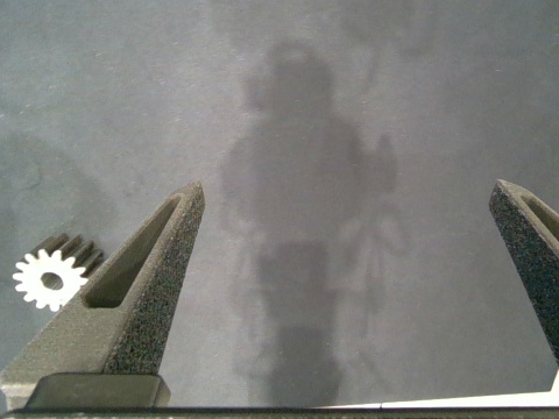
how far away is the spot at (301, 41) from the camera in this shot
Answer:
25.9cm
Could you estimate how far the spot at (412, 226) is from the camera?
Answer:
30.5cm
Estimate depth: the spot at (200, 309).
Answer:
32.9cm
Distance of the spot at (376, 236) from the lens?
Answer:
30.8cm
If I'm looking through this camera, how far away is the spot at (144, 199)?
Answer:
29.5cm
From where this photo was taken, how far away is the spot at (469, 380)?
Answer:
36.3cm
